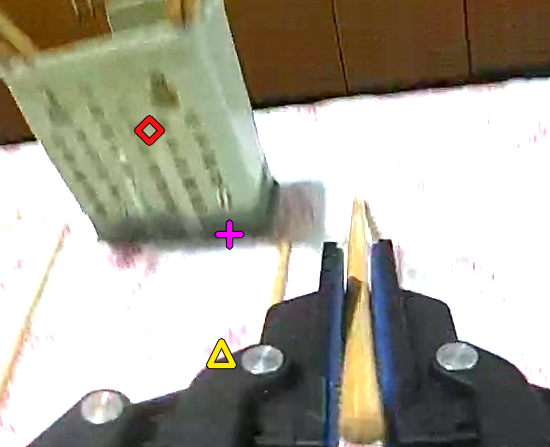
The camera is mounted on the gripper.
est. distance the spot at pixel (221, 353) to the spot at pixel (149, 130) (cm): 12.5
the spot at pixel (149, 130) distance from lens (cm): 27.8
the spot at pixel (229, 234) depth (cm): 33.1
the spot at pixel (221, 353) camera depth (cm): 26.7
